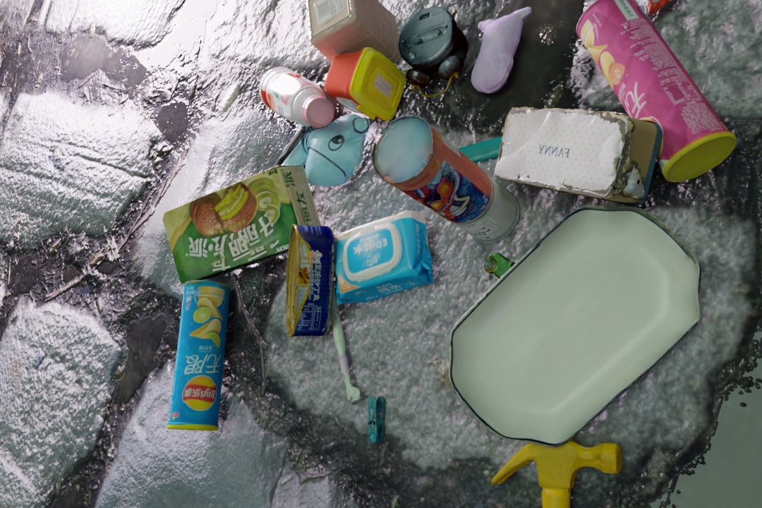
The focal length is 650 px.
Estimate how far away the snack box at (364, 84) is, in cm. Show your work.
Edges: (330, 64), (401, 97)
Physical size across the view ≈ 10.7 cm
Size in pixels = √((401 − 330)² + (97 − 64)²) = 78 px
Depth = focal length × physical size / size in pixels = 650 × 10.7 / 78 = 89.2 cm
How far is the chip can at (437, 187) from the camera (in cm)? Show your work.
Edges: (381, 135), (517, 222)
Physical size across the view ≈ 17.2 cm
Size in pixels = √((517 − 381)² + (222 − 135)²) = 161 px
Depth = focal length × physical size / size in pixels = 650 × 17.2 / 161 = 69.4 cm
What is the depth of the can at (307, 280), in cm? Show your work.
Edges: (311, 225), (306, 335)
Physical size across the view ≈ 14.3 cm
Size in pixels = √((311 − 306)² + (335 − 225)²) = 110 px
Depth = focal length × physical size / size in pixels = 650 × 14.3 / 110 = 84.5 cm
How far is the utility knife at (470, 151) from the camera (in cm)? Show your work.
Edges: (374, 159), (499, 149)
Physical size across the view ≈ 15.9 cm
Size in pixels = √((499 − 374)² + (159 − 149)²) = 125 px
Depth = focal length × physical size / size in pixels = 650 × 15.9 / 125 = 82.7 cm
